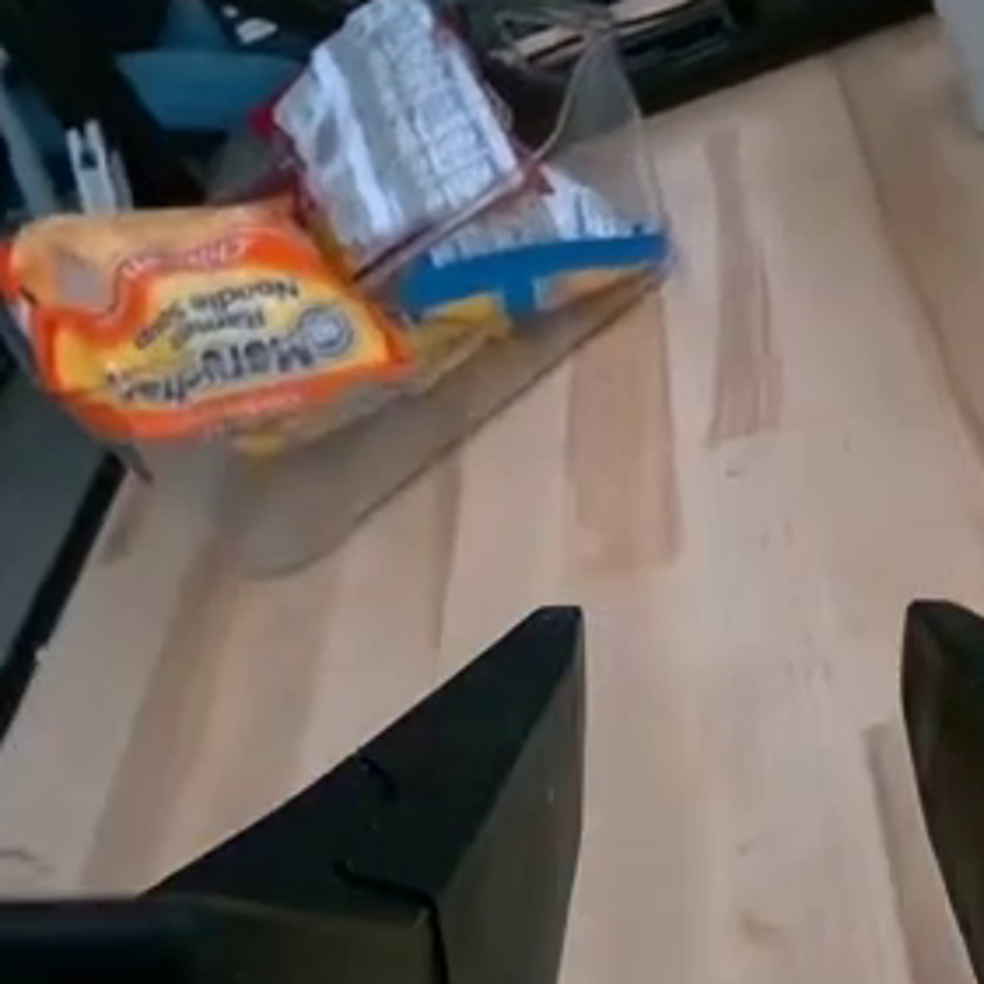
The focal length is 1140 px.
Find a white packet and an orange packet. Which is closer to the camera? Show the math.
White packet: at (397, 106), depth: about 46.4 cm
Orange packet: at (204, 320), depth: about 41.5 cm
Compare the depths: 41.5 < 46.4
Closer: orange packet
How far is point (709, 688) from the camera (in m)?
0.337
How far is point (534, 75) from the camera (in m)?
0.476
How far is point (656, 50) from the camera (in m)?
0.632
